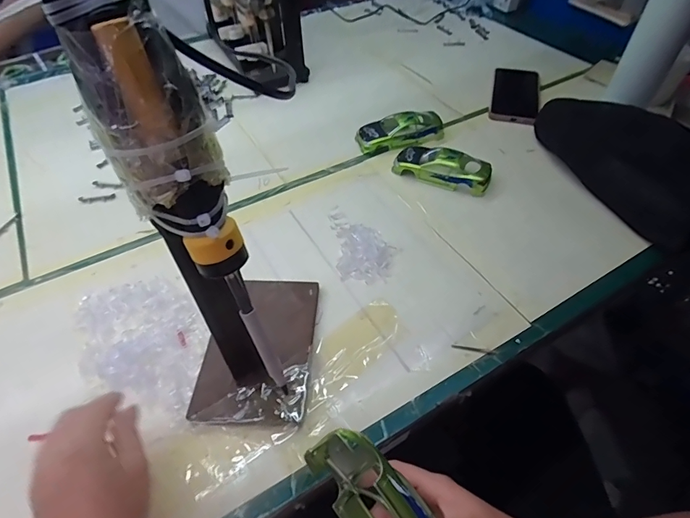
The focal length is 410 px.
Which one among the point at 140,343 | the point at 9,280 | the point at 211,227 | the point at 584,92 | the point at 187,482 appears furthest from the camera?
the point at 584,92

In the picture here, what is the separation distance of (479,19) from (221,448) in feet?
3.058

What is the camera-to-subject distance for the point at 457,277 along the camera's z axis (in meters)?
0.458

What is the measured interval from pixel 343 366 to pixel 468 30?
765 millimetres

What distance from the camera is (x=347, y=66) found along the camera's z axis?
2.455 feet

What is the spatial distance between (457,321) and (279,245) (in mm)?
221

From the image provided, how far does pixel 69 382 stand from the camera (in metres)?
0.389

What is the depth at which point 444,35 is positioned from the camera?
0.837 metres

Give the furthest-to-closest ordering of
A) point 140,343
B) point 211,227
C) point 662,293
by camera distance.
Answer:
point 662,293
point 140,343
point 211,227

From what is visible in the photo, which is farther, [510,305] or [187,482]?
[510,305]

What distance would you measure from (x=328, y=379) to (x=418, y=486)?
0.410 feet

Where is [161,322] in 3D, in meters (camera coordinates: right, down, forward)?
(-0.188, 0.065, 0.424)

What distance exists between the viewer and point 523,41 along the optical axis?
0.792 meters

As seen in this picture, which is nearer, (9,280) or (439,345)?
(439,345)

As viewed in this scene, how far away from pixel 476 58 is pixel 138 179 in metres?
0.765

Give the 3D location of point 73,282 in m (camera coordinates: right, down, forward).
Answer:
(-0.301, 0.026, 0.458)

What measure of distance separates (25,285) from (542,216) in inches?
23.71

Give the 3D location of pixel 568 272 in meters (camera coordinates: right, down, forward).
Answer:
(0.257, 0.015, 0.473)

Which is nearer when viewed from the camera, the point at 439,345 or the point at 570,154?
the point at 439,345

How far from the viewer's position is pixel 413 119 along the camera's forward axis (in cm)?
59.7

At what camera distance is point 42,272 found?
1.563 feet

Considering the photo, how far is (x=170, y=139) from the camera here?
17.7 centimetres

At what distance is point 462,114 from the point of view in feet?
2.120
